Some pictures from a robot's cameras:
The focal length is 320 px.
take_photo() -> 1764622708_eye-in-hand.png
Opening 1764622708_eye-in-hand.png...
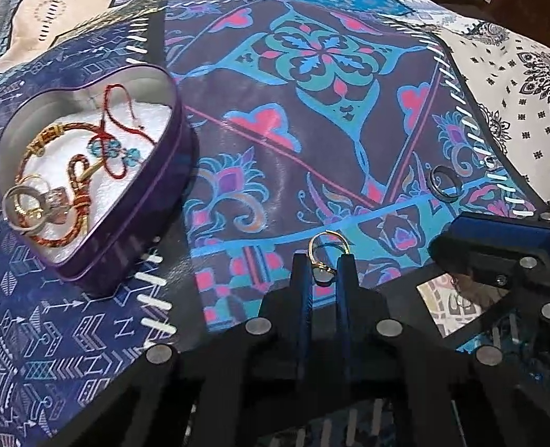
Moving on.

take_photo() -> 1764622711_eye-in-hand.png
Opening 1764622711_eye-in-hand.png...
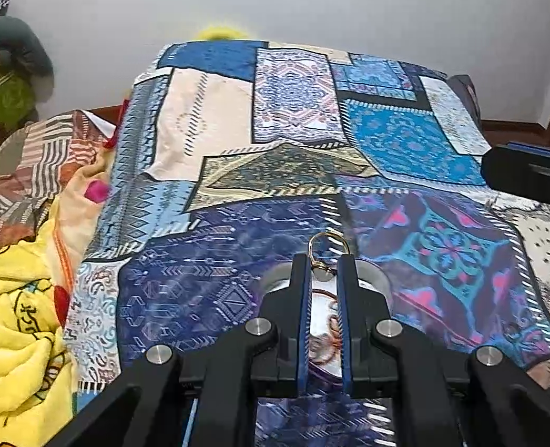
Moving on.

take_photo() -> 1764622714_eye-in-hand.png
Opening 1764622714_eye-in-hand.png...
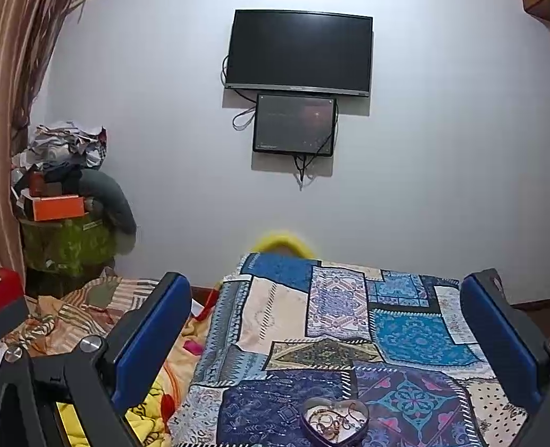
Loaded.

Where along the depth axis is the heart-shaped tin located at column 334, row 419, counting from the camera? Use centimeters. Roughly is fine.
41 centimeters.
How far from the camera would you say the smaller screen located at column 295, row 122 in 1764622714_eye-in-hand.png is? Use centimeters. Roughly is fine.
152 centimeters.
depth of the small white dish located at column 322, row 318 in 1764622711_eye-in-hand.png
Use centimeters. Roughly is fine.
22 centimeters.
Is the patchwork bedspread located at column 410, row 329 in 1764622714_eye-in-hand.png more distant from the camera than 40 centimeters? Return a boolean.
True
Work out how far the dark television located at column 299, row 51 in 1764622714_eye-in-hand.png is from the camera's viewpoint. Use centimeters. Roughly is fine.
144 centimeters.
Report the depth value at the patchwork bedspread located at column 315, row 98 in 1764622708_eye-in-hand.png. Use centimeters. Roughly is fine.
16 centimeters.
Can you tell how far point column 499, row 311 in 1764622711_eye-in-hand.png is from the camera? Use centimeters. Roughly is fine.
25 centimeters.
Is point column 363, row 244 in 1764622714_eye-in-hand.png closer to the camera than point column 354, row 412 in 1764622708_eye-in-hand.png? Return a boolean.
False
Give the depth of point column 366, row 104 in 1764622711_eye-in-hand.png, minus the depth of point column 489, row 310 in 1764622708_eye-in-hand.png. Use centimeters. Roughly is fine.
49 centimeters.
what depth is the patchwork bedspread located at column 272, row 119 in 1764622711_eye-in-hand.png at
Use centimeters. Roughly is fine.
57 centimeters.
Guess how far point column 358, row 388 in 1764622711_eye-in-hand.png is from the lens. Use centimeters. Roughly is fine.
7 centimeters.
